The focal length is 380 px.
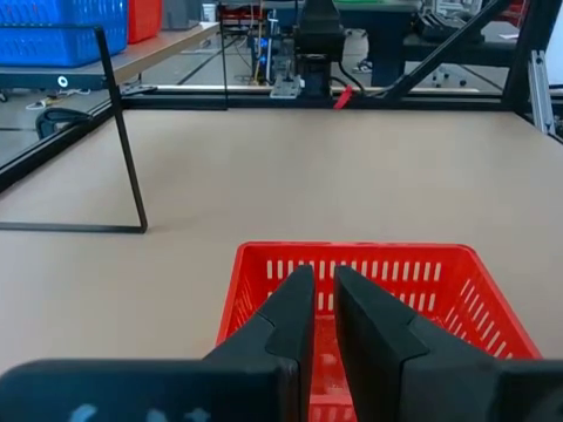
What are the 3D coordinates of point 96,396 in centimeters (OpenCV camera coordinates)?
(-1.7, 1.7, 3.5)

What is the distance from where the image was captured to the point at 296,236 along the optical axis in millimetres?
376

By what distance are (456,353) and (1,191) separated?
0.542 m

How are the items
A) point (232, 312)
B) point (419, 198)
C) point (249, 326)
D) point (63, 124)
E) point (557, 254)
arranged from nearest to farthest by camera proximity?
point (249, 326), point (232, 312), point (557, 254), point (419, 198), point (63, 124)

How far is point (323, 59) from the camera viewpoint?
0.680 meters

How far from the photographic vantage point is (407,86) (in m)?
0.732

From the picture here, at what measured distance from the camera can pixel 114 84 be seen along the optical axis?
29.5 centimetres

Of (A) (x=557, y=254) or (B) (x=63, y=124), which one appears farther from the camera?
(B) (x=63, y=124)

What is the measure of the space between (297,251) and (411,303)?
90 millimetres

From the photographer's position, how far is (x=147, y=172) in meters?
0.501

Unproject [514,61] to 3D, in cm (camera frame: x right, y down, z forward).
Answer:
(41.5, -26.7, 66.4)

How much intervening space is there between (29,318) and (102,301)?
51mm

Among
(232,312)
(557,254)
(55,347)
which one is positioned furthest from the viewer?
(557,254)

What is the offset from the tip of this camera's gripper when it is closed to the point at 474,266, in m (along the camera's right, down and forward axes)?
(0.106, 0.014, 0.119)

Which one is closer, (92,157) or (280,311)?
(280,311)

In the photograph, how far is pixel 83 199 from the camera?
1.444ft

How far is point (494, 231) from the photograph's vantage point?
15.00 inches

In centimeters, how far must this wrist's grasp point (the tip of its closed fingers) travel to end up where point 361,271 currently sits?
15.4

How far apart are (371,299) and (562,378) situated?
0.154ft

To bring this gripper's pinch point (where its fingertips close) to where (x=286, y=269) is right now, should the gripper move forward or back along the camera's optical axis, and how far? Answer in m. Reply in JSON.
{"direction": "forward", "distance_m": 0.152}

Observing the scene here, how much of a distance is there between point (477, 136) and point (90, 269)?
581 millimetres

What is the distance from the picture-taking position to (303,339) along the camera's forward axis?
64mm

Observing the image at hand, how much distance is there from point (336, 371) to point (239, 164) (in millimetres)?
337

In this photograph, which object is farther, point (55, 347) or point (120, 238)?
point (120, 238)

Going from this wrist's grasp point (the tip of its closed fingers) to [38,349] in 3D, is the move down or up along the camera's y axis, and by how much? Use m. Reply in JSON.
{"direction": "down", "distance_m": 0.076}

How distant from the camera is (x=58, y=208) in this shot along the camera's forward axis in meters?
0.425

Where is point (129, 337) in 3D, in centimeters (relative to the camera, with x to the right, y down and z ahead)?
(-10.9, 9.0, 27.2)
